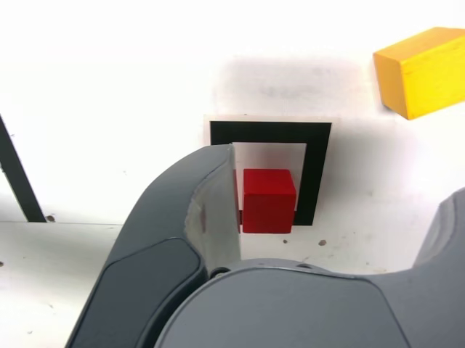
- How wide does the red cube near (269, 201) measure?
- About 4.0 centimetres across.
- From the red cube near (269, 201), how far is the yellow cube near (426, 68)?
- Around 13.0 centimetres.
- Please tell me the depth of the yellow cube near (426, 68) as seen from the camera.
- The depth is 16.5 centimetres.
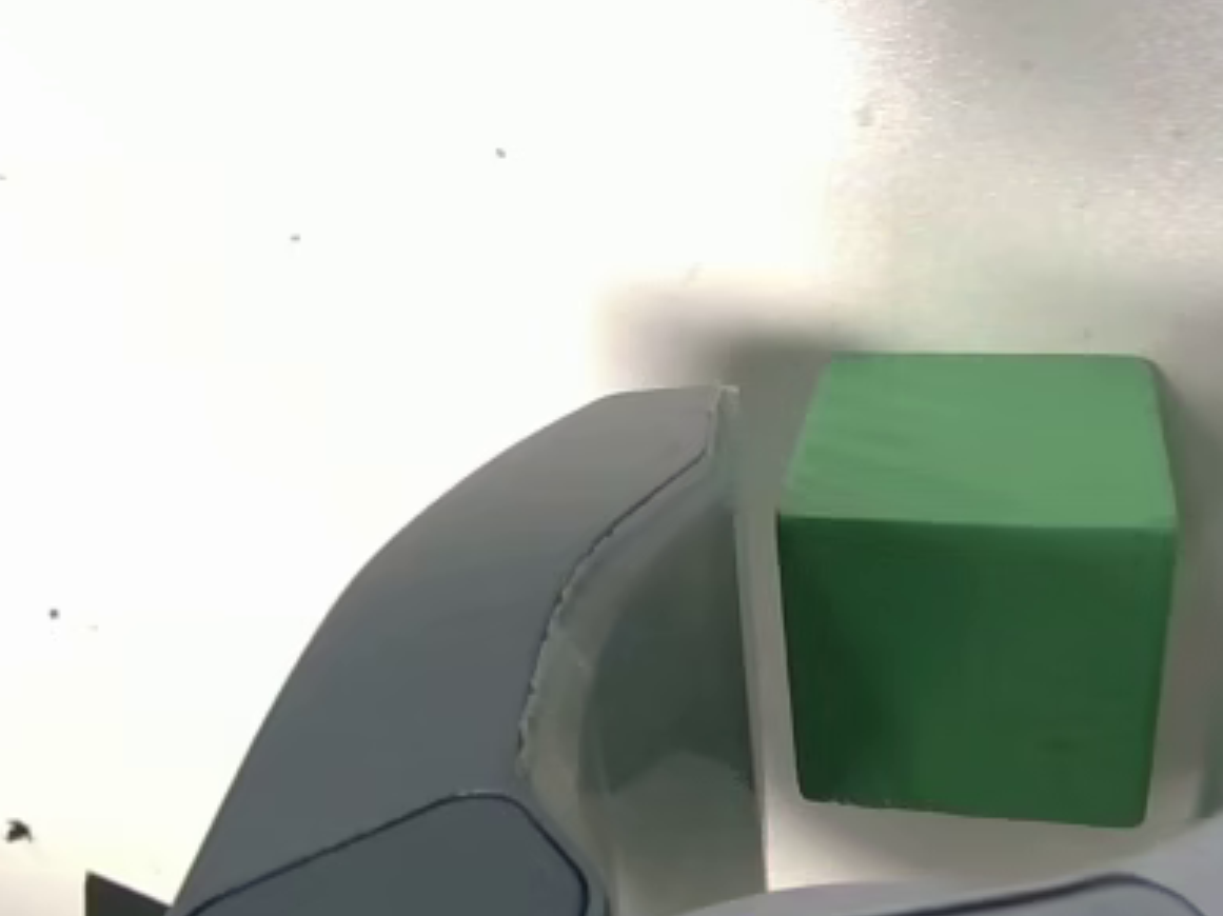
- How wide does the green cube near (981, 585) measure?
- About 4.0 centimetres across.
- Please tell me the depth of the green cube near (981, 585) as seen from the camera.
- The depth is 12.7 centimetres.
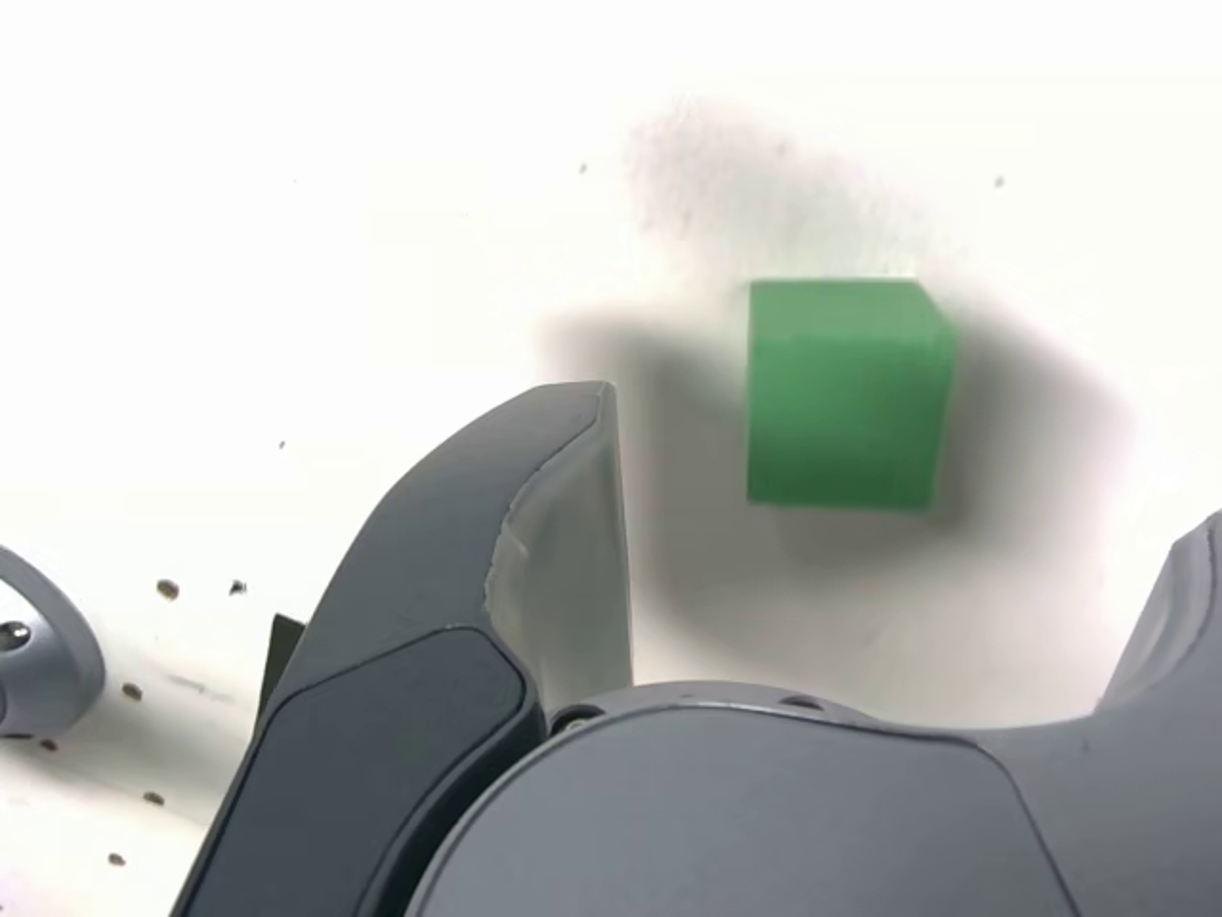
- Please tell me the depth of the green cube near (844, 396) as seen from the camera.
- The depth is 15.3 centimetres.
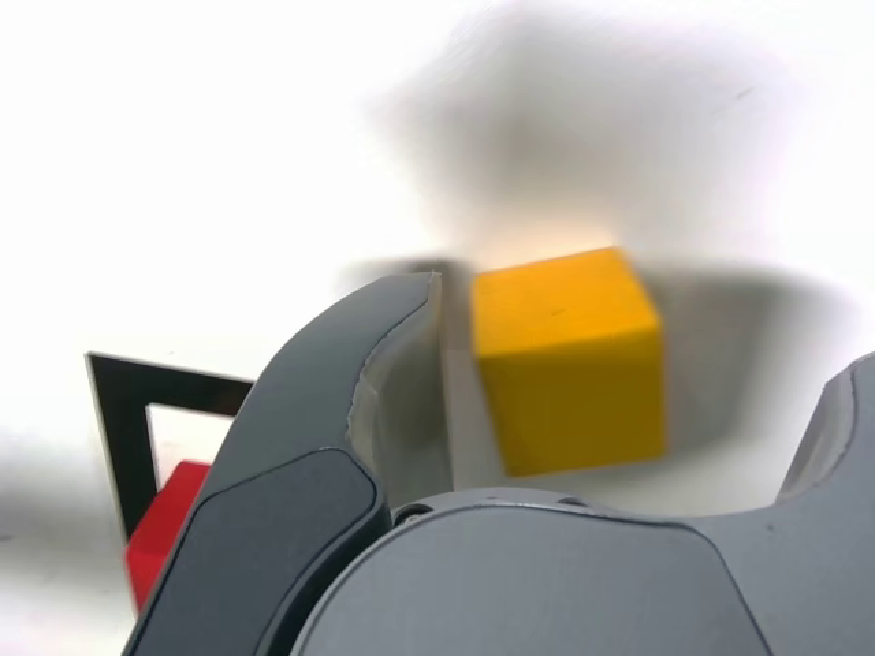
- Please tell me the depth of the red cube near (164, 528) as seen from the camera.
- The depth is 17.2 centimetres.
